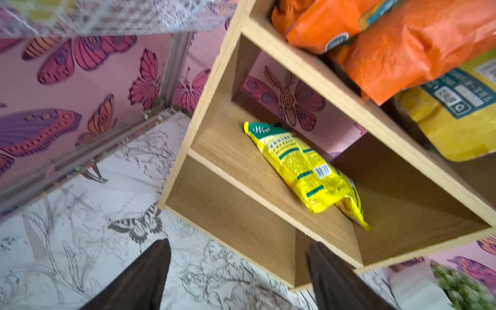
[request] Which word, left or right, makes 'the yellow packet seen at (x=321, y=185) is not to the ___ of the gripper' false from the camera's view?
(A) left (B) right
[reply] B
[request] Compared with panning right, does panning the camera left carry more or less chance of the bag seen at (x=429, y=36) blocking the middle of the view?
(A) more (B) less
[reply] B
